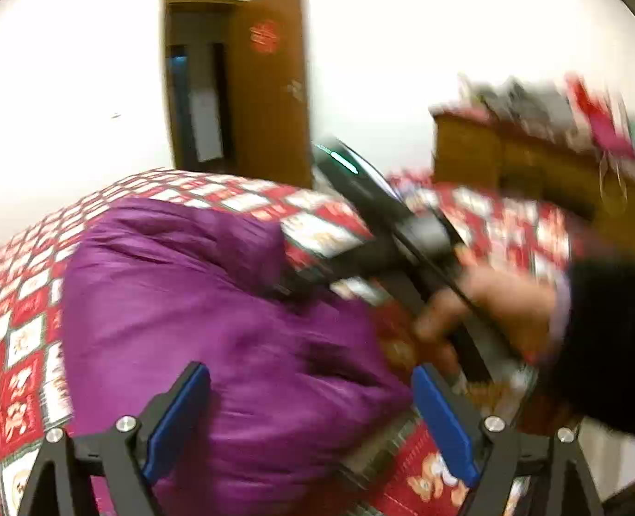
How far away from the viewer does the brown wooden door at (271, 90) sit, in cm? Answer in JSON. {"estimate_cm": 215.8}
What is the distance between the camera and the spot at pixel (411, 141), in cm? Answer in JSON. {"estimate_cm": 168.7}
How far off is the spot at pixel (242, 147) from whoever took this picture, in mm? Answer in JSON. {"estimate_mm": 2729}
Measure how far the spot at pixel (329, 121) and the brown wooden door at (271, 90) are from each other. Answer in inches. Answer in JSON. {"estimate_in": 25.0}
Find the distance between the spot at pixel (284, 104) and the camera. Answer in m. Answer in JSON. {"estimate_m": 2.156}
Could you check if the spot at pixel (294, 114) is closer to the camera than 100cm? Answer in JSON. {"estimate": false}
